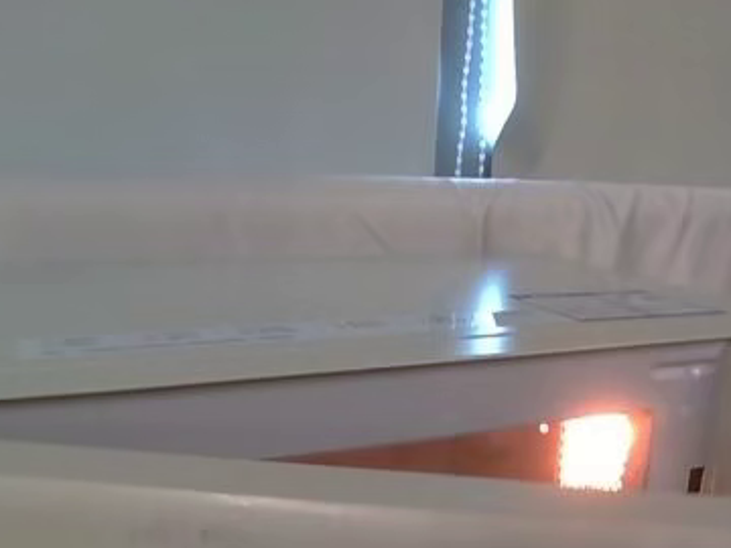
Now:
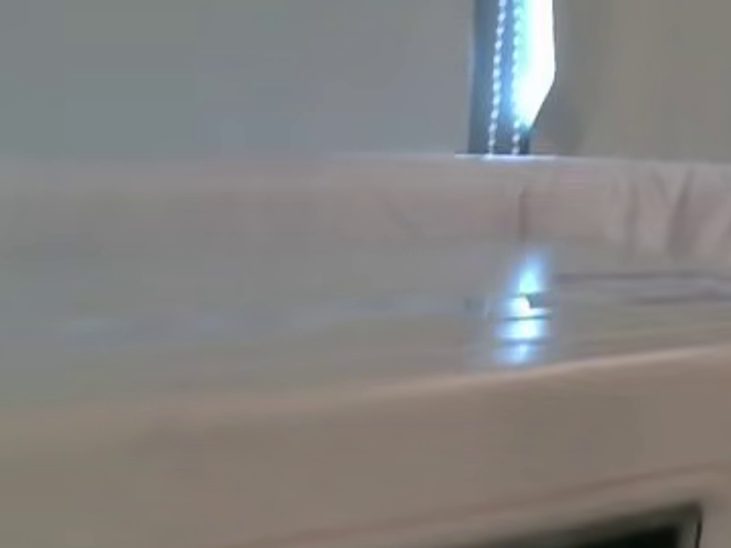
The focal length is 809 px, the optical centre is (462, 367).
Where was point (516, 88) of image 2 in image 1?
[481, 111]
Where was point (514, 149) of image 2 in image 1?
[480, 167]
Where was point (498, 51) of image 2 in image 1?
[463, 76]
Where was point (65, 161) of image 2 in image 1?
[71, 183]
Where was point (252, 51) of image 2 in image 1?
[234, 74]
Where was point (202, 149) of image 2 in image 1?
[185, 164]
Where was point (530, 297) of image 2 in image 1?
[491, 315]
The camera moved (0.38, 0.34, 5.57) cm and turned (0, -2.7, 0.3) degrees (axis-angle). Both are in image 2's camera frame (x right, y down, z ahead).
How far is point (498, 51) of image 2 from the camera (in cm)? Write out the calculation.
Same point in image 1: (463, 76)
Lens distortion: small
Corrected for the turn = (463, 76) rotated by (0, 2.7, -0.3) degrees = (500, 76)
Parallax in y = 76 - 51 = 25 px
Pixels from centre = 76 - 367 = -291 px
Depth = (focal length * move down - pixels from centre * move ahead) / parallax = (809 * 0.34 - (-291) * 5.57) / 25 = (275.06 - (-1620.87)) / 25 = 1895.93 / 25 = 75.8 cm
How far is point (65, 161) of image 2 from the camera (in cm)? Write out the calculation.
Same point in image 1: (71, 183)
Lens distortion: small
Corrected for the turn = (71, 183) rotated by (0, 2.7, -0.3) degrees = (116, 189)
Parallax in x = 116 - 65 = 51 px
Pixels from centre = 116 - 462 = -346 px
Depth = (focal length * move right - pixels from centre * move ahead) / parallax = (809 * 0.38 - (-346) * 5.57) / 51 = (307.42 - (-1927.22)) / 51 = 2234.64 / 51 = 43.8 cm
